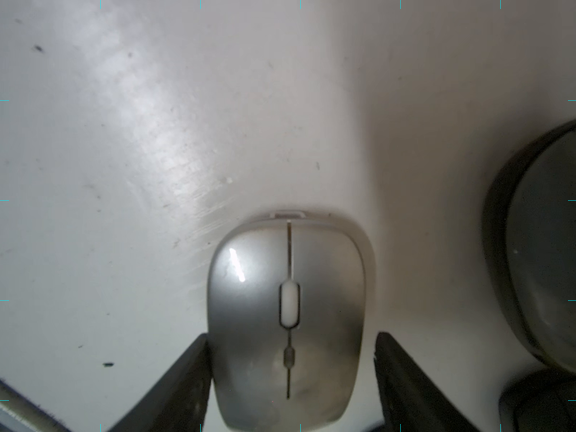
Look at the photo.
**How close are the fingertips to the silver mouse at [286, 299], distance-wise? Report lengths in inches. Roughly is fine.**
1

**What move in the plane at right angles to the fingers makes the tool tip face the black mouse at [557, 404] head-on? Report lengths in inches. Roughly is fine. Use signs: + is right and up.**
[6, -2]

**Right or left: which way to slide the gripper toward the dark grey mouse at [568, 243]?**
right

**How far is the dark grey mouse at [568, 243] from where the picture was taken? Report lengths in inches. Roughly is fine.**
3

